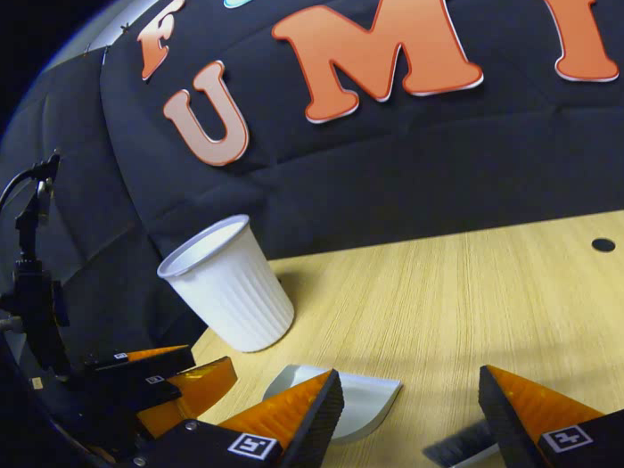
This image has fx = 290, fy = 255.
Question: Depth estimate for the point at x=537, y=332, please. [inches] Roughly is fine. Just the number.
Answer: 11

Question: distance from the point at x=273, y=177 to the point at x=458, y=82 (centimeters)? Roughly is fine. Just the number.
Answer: 51

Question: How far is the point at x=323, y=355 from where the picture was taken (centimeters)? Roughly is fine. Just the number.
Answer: 44

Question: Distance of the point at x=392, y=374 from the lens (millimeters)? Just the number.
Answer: 343

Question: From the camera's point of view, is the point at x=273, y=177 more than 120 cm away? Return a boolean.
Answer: False

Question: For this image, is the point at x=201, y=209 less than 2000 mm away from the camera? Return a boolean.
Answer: True

